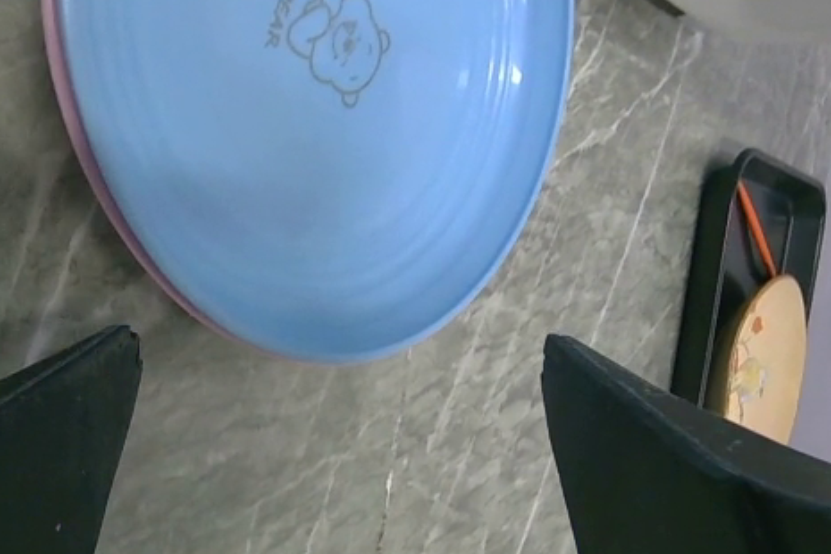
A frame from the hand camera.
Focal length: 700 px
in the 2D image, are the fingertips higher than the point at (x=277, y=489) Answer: yes
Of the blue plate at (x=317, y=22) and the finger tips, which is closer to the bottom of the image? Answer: the finger tips
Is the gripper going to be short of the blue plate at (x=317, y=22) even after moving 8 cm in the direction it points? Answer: yes
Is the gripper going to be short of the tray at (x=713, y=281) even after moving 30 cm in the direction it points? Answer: no
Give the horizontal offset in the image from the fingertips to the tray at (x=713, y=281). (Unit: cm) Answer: right by 22.9 cm
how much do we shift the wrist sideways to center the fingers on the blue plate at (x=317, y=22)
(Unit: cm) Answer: left by 1.1 cm
